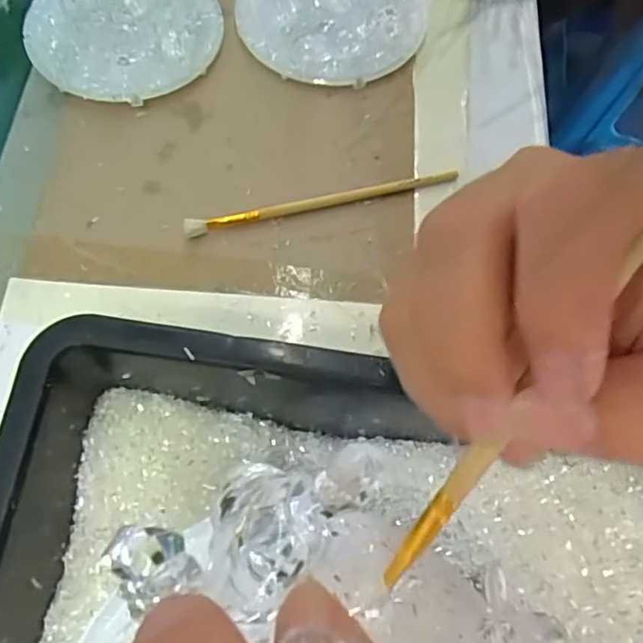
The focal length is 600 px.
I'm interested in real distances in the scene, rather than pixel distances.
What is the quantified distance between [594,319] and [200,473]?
0.193 m

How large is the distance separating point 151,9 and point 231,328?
0.741 ft

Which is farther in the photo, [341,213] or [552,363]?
[341,213]

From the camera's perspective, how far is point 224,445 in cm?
26.9

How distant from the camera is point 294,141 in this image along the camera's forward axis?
378 millimetres

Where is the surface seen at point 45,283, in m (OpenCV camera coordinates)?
(-0.156, -0.021, 0.326)

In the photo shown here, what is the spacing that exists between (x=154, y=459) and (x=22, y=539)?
2.39 inches

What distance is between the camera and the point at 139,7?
1.256 ft

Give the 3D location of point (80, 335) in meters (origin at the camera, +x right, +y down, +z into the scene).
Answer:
(-0.093, 0.005, 0.223)

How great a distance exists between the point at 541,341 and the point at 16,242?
309 millimetres

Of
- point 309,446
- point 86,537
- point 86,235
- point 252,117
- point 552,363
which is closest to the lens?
point 552,363

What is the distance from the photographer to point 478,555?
27.9 centimetres

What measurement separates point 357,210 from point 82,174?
0.562ft

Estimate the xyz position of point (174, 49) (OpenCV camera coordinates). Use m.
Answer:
(-0.097, -0.178, 0.380)

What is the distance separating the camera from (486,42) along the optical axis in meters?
0.417

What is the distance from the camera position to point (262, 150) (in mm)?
373

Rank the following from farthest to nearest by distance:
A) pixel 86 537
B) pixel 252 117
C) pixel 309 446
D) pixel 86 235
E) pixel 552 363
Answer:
1. pixel 252 117
2. pixel 86 235
3. pixel 309 446
4. pixel 86 537
5. pixel 552 363

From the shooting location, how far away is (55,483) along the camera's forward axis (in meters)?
0.250

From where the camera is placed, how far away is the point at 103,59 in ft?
1.214

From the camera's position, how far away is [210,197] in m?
0.352

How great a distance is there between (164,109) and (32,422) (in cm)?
23.8

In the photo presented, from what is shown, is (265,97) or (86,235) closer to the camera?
(86,235)

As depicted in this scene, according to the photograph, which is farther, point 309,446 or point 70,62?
point 70,62
